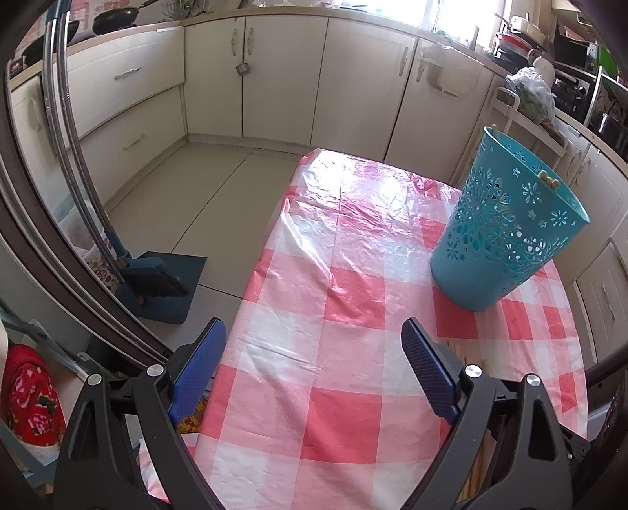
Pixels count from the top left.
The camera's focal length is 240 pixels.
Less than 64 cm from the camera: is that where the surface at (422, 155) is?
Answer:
no
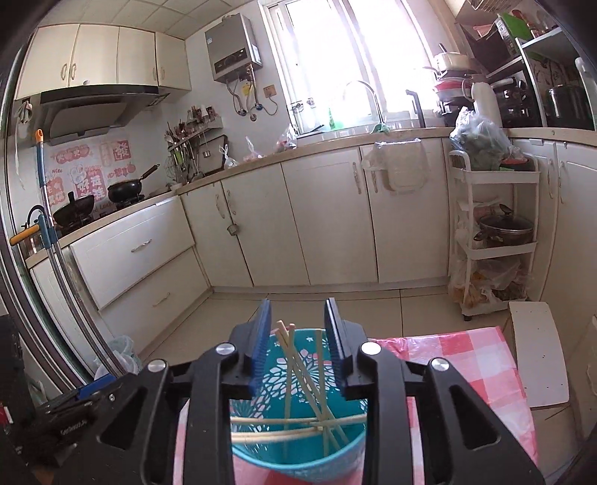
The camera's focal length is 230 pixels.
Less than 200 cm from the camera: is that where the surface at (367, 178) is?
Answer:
yes
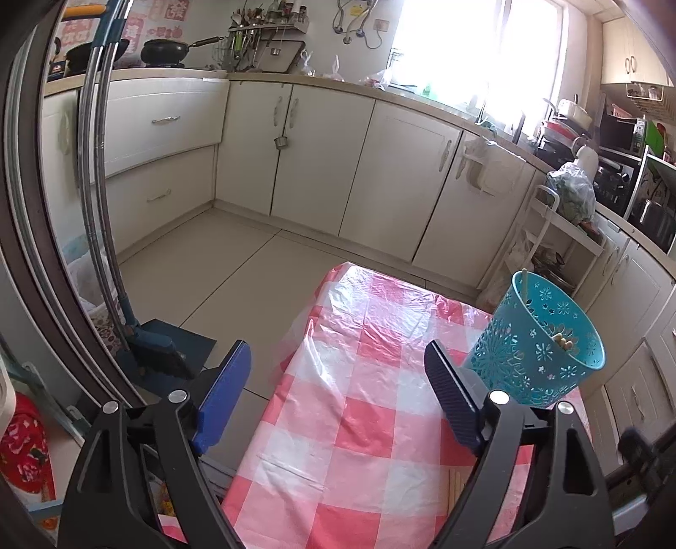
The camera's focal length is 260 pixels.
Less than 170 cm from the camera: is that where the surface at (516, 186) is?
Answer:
yes
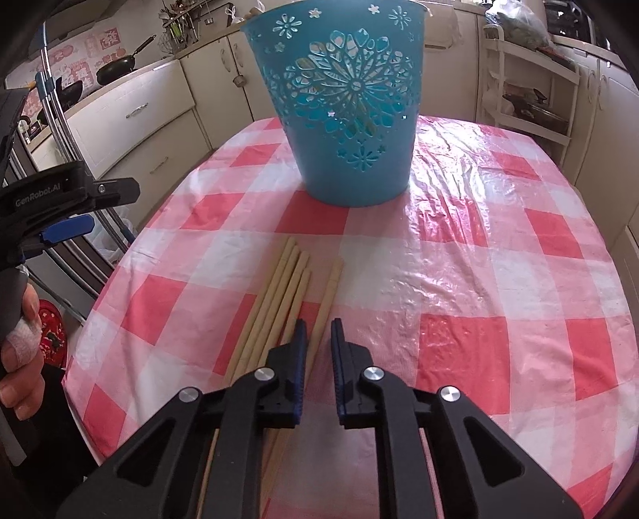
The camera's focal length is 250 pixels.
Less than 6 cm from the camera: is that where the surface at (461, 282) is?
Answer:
no
